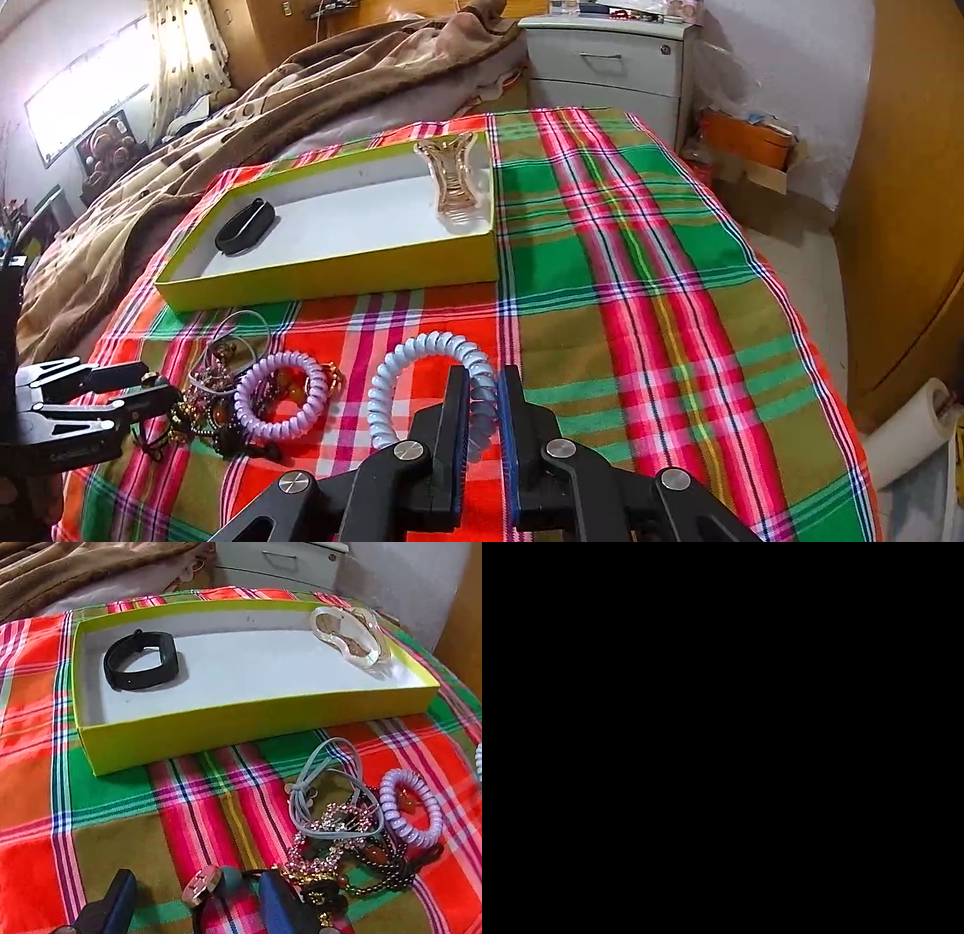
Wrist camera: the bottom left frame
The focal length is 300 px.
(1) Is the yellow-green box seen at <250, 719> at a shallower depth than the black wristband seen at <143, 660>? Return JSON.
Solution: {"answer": true}
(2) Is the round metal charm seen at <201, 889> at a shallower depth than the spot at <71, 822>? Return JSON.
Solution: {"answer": true}
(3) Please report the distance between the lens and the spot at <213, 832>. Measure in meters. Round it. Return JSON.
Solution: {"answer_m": 0.13}
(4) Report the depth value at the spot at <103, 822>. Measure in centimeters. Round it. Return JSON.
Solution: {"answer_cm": 12}
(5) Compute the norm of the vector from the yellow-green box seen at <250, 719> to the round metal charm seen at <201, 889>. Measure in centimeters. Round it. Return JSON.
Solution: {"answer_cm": 9}
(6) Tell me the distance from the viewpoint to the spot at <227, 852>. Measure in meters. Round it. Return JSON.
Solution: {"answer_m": 0.13}
